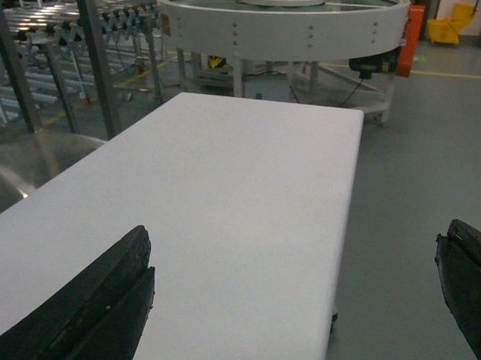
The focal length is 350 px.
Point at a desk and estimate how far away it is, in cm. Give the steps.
Location: (224, 196)
Opposite edges: (3, 212), (343, 241)
Size in the image = sqrt((343 - 3)**2 + (241 - 212)**2) = 341 px
Actual size ~ 48.4 cm
Distance from the camera = focal length * actual size / size in the image = 350 * 48.4 / 341 = 49.7 cm
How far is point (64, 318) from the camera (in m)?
0.065
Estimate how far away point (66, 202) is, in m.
0.530
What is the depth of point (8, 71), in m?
1.233
